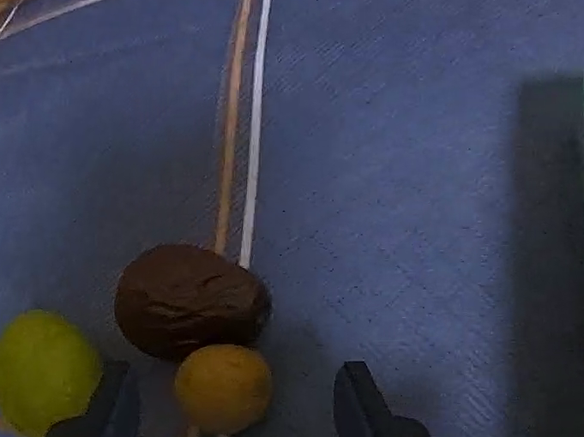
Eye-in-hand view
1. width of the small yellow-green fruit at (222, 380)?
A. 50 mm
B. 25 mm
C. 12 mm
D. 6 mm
B
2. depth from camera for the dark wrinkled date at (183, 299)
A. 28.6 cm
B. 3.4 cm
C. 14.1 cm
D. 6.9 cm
C
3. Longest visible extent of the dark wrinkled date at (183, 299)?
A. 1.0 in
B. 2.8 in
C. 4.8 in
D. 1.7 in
D
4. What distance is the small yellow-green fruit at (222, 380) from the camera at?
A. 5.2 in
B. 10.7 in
A
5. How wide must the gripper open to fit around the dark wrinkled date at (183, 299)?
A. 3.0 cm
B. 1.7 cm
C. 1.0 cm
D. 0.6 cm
A
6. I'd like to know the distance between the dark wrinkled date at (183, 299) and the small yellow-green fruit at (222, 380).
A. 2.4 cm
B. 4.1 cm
A
